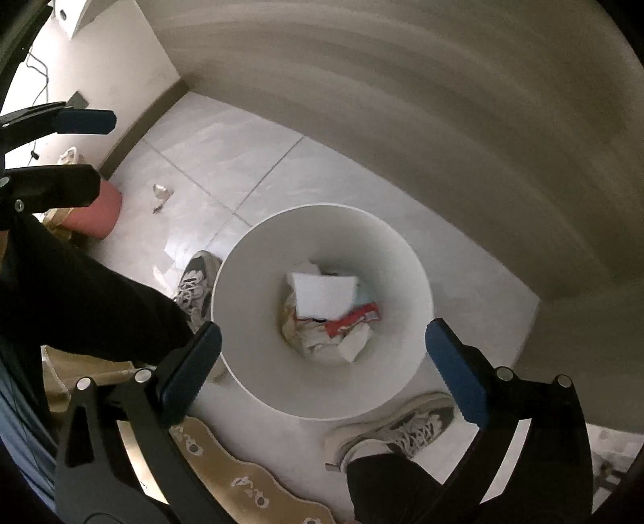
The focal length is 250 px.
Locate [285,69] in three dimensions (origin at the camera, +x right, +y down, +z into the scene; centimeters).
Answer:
(-8.0, -39.0, 41.1)

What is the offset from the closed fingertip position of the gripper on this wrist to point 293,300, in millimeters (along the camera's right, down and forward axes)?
(-59, 51, 333)

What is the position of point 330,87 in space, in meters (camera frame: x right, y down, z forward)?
(0.012, -0.321, 0.400)

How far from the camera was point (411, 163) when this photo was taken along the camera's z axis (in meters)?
0.451

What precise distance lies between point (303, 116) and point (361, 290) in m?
0.434

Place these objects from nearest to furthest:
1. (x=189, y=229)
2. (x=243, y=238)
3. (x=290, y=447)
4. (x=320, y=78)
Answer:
1. (x=243, y=238)
2. (x=320, y=78)
3. (x=290, y=447)
4. (x=189, y=229)

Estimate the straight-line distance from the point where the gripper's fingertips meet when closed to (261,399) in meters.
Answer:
0.173

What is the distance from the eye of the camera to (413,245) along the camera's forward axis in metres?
0.524

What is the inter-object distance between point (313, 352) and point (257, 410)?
0.683ft

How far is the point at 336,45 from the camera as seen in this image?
0.291 metres

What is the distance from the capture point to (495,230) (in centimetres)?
42.2

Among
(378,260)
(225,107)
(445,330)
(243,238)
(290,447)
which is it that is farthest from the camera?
(225,107)

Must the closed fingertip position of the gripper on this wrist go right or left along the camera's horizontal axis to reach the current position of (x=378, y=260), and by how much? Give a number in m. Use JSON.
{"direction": "right", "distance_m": 0.075}

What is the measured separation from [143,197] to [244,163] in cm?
38.7

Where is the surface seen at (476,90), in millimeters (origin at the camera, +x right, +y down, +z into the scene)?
(195, -210, 220)

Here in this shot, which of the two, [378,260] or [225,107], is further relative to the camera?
[225,107]

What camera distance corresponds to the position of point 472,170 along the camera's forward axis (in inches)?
13.68

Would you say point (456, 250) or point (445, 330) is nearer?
point (445, 330)

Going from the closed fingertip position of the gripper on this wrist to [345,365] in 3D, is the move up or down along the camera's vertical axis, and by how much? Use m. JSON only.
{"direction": "down", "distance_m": 0.167}

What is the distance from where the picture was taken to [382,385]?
0.831 ft

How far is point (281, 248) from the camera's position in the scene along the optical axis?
1.149ft

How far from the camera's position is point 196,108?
724mm

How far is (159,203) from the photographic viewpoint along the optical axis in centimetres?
62.1

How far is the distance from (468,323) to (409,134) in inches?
16.09

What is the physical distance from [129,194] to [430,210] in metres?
0.959

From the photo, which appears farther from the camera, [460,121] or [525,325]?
[525,325]

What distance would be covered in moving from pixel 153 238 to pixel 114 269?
8.27 inches
